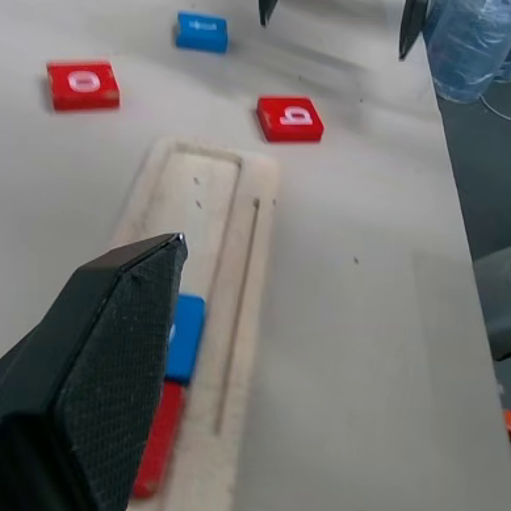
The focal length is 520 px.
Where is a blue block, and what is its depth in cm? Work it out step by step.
Pixel: (200, 30)
Edge pixels: (175, 29), (228, 36)
Apparent size = sqrt((228 - 175)^2 + (36 - 29)^2) = 53 px
Physical size ≈ 3.2 cm
Distance = focal length * physical size / apparent size = 520 * 3.2 / 53 = 31.4 cm
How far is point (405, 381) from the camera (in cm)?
19.3
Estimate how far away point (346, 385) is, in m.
0.185
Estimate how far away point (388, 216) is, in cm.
25.6
